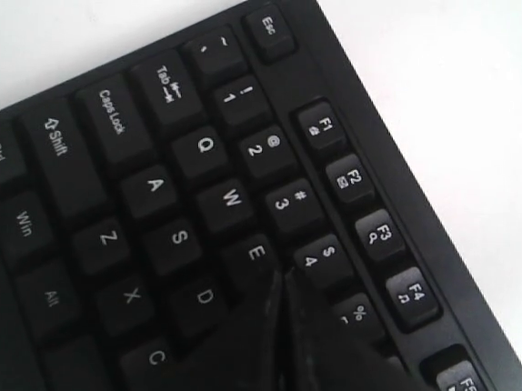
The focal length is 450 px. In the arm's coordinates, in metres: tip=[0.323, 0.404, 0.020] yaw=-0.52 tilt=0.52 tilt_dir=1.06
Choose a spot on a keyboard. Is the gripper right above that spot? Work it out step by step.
Keyboard: pixel (225, 155)
Going straight down, the gripper lands at: (281, 321)
Offset right in the picture ≈ -0.018 m
Offset up in the picture ≈ 0.050 m
Picture right, in the arm's axes = (cos(yaw), sin(yaw)) = (cos(-0.52), sin(-0.52)) = (0.868, -0.497)
Picture up, in the arm's axes = (-sin(yaw), cos(yaw)) = (0.497, 0.868)
Move = offset right · picture right + offset up · picture up = -0.018 · (0.868, -0.497) + 0.050 · (0.497, 0.868) = (0.009, 0.052) m
New position = tip + move = (0.323, 0.404) + (0.009, 0.052) = (0.332, 0.456) m
Length of the move = √(0.009² + 0.052²) = 0.053 m
Lined up (within 0.02 m)? 0.053 ≥ 0.02, so no
